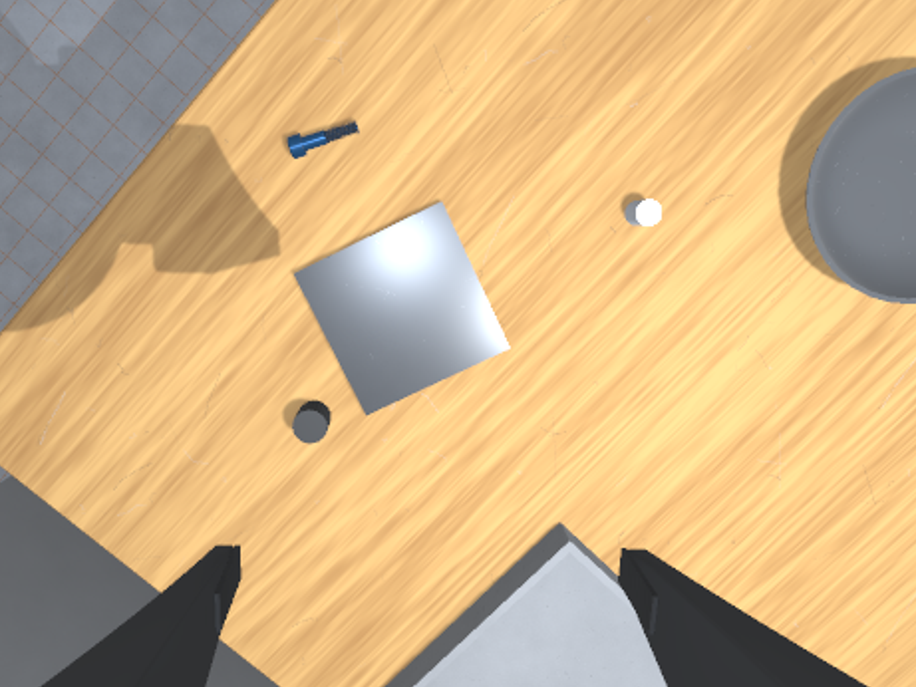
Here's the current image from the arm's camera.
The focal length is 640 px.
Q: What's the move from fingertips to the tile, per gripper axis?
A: left: 0.000 metres; up: 0.004 metres; forward: 0.250 metres
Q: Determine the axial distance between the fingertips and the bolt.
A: roughly 0.251 metres
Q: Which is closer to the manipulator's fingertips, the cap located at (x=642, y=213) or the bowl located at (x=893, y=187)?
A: the cap
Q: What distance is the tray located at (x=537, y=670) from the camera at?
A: roughly 0.411 metres
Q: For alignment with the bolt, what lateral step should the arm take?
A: left: 0.046 metres
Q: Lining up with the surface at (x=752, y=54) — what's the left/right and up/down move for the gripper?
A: right: 0.194 metres; up: 0.145 metres
